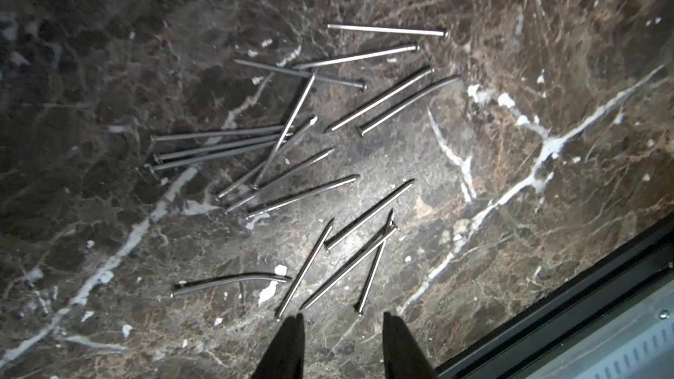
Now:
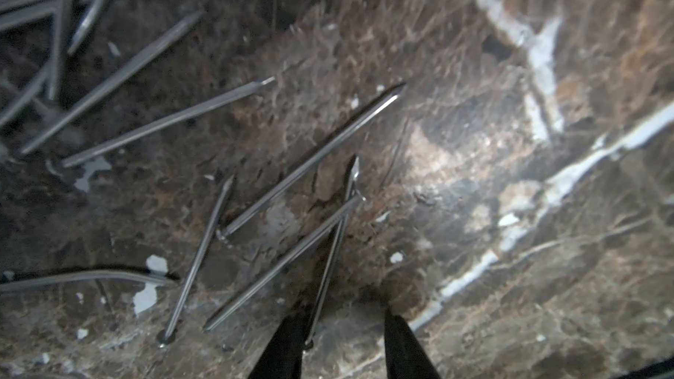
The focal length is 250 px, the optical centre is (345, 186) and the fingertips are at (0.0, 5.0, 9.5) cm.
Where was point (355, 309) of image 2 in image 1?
[386, 289]
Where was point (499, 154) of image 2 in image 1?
[452, 207]
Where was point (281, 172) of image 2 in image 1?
[357, 217]
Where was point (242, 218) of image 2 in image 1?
[335, 241]
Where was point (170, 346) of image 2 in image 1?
[275, 324]
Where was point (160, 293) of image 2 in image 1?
[277, 288]
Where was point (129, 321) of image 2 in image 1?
[253, 309]
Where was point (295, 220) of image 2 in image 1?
[360, 241]
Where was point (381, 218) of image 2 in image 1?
[401, 238]
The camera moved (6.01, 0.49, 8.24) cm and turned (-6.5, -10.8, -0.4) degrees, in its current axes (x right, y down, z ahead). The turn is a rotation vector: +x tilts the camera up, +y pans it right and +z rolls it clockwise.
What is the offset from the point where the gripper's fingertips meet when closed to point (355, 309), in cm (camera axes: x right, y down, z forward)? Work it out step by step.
Match in image 1: (386, 289)
Lens distortion: small
With the camera's turn undone = (386, 289) rotated by (6.5, 10.8, 0.4) degrees = (433, 262)
Disparity in x = 433 − 355 = 78 px
Pixels from centre = 433 − 345 = 88 px
Depth = (focal length × move right − pixels from centre × move ahead) ÷ disparity = (250 × 6.01 − 88 × 8.24) ÷ 78 = (1502.5 − 725.12) ÷ 78 = 777.38 ÷ 78 = 10.0 cm
Right of the camera ≈ 0.4 cm
Down from the camera ≈ 4.6 cm
Offset = (right, down, depth) − fingertips = (0.4, 4.6, 10.0) − (0.0, 5.0, 9.5) = (0.4, -0.4, 0.5) cm
Between the fingers? maybe
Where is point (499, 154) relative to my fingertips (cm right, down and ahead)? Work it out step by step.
Match in image 1: (452, 207)
Lens distortion: small, but non-square pixels can throw off triangulation
Depth by eye ≈ 7.8 cm
Right of the camera = (x − centre x) × depth ÷ focal length = (499 − 345) × 7.8 ÷ 250 = 4.8 cm
Down from the camera = (y − centre y) × depth ÷ focal length = (154 − 186) × 7.8 ÷ 250 = -1.0 cm
Offset = (right, down, depth) − fingertips = (4.8, -1.0, 7.8) − (0.0, 5.0, 9.5) = (4.8, -6.0, -1.7) cm
Between the fingers? no
